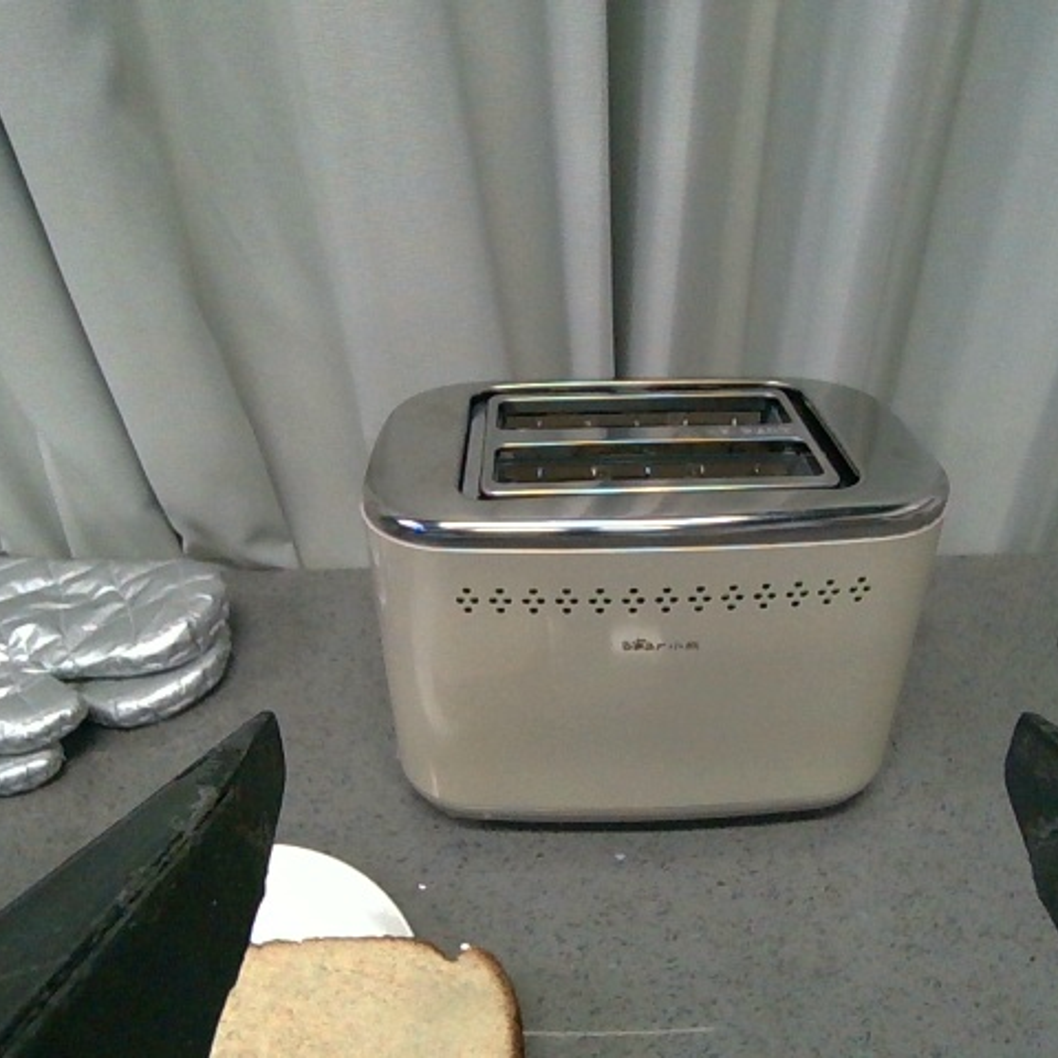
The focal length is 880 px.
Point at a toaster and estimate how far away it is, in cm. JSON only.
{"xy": [651, 589], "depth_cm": 34.9}
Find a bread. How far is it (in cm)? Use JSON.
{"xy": [382, 997], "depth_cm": 33.6}
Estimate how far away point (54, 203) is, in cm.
48.3
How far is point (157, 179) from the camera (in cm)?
50.6
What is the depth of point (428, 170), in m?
0.492
